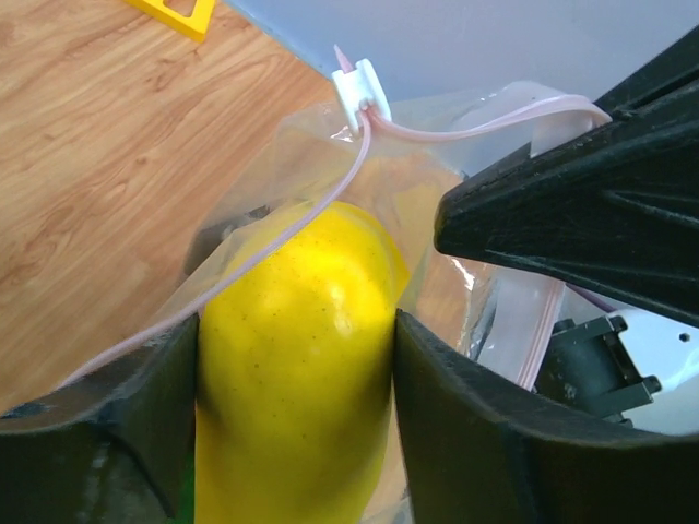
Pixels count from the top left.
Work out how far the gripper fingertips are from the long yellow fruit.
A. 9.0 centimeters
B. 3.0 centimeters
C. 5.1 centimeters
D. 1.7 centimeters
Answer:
B. 3.0 centimeters
